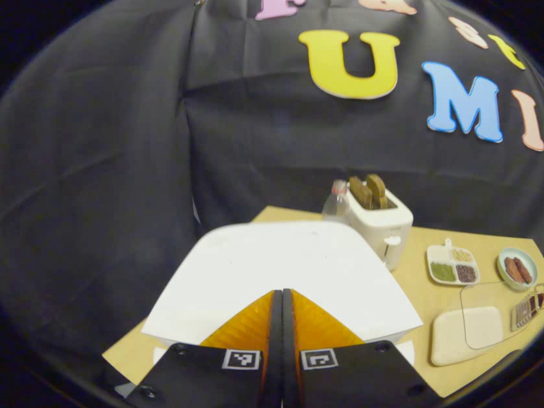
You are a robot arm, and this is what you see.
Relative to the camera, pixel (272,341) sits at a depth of 0.084 meters.
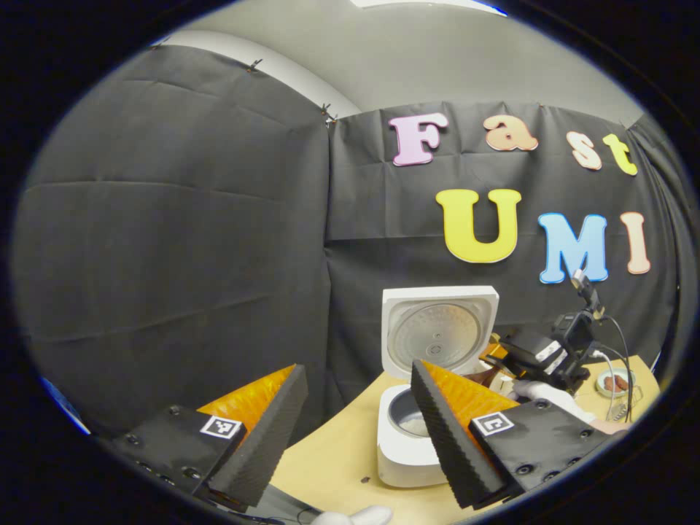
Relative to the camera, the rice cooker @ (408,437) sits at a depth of 0.312 meters.
